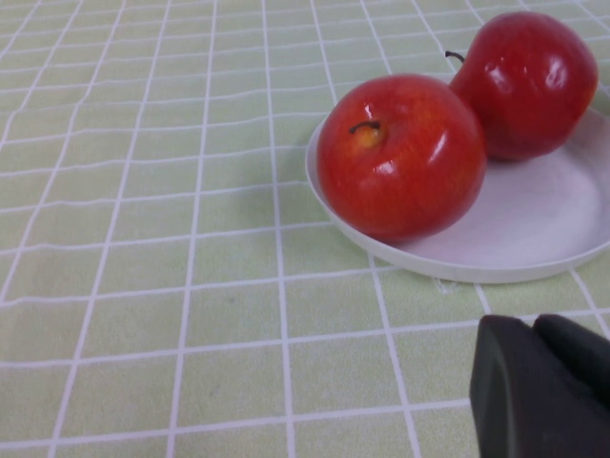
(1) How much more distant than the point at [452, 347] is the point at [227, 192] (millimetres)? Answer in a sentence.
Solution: It's 100 mm farther away.
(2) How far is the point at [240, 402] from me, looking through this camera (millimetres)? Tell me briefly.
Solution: 249 mm.
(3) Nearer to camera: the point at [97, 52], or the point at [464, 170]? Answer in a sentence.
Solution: It looks like the point at [464, 170] is nearer.
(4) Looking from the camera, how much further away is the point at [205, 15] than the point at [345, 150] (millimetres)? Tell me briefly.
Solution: by 301 mm
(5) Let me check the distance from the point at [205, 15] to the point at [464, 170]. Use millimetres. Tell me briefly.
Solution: Roughly 402 mm in a straight line.
